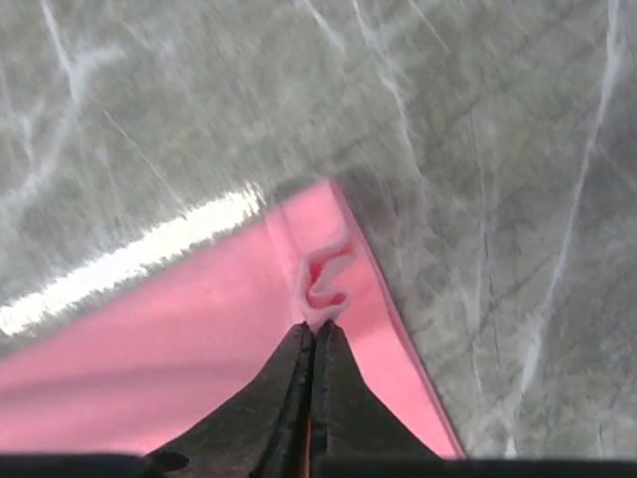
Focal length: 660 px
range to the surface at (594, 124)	197 mm
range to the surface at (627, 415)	208 mm
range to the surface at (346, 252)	216 mm
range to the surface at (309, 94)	211 mm
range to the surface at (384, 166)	210 mm
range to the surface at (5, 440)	251 mm
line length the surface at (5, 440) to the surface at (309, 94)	174 mm
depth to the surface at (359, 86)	208 mm
